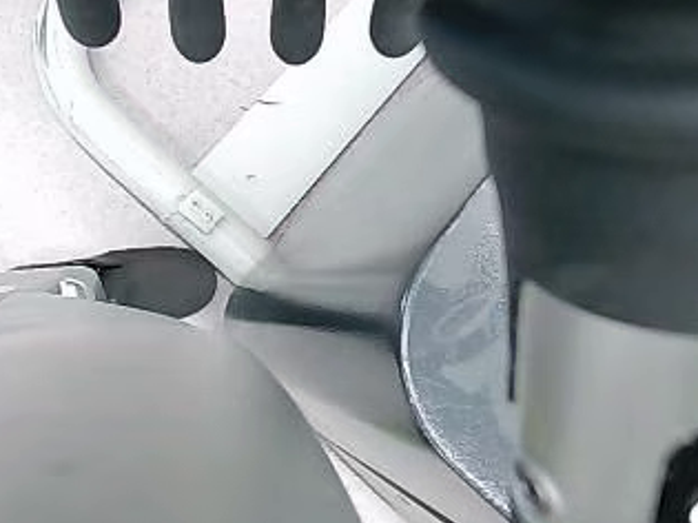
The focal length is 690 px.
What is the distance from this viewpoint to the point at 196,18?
18.8cm

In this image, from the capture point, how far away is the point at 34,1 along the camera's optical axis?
0.626m

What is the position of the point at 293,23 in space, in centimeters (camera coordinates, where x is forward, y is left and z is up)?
(19.3, 1.6, 6.6)

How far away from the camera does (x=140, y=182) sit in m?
0.616

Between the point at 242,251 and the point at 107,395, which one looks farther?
the point at 242,251

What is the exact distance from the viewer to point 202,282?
639 mm

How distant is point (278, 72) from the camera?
27.21 inches

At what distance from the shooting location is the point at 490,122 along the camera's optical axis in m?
0.073

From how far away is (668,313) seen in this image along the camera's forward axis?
0.243ft

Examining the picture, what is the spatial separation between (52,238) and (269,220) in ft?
0.673

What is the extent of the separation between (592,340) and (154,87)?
0.644m

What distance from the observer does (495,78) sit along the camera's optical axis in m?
0.067

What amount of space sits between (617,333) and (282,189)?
61.8cm

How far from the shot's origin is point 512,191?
76 mm

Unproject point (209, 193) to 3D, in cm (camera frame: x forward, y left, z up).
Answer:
(63.3, 13.0, 6.3)

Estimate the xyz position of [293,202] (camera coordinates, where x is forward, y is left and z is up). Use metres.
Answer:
(0.684, 0.056, 0.058)

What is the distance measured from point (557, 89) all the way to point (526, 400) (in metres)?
0.045

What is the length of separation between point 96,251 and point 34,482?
0.508 m

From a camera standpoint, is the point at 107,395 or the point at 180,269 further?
the point at 180,269
